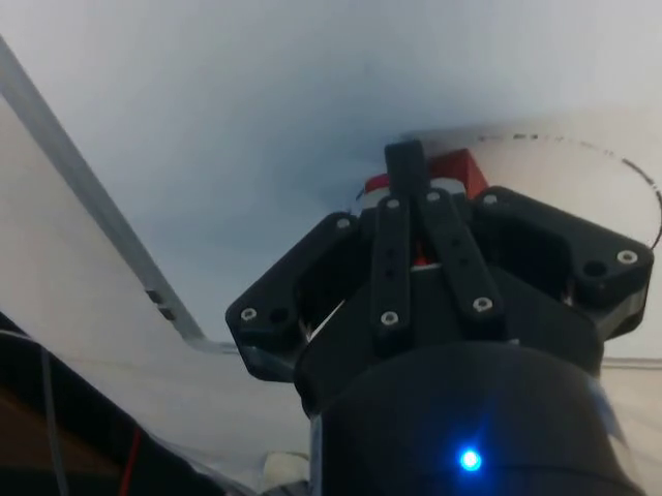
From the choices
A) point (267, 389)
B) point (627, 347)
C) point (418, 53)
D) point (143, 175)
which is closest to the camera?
point (418, 53)

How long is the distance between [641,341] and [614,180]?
0.168m

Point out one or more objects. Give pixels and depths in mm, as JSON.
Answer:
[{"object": "cube", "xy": [454, 164], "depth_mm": 260}]

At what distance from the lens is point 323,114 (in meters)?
0.257

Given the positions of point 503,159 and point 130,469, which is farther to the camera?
point 130,469

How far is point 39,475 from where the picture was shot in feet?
3.608

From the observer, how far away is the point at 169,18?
22.7 centimetres

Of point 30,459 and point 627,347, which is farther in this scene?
point 30,459

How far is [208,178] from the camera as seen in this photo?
0.989 feet

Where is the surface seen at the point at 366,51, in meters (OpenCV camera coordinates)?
(0.012, -0.075, 0.229)

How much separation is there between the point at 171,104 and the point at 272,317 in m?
0.137

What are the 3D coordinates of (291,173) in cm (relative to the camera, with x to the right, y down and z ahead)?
(-1.9, -4.0, 29.1)

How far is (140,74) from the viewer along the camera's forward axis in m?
0.252

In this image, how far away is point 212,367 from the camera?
53.2 centimetres

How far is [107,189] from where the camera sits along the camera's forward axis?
320mm

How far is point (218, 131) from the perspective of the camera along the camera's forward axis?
0.273m

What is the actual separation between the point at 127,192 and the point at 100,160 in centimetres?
2.4

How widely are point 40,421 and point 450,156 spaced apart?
78.3 cm
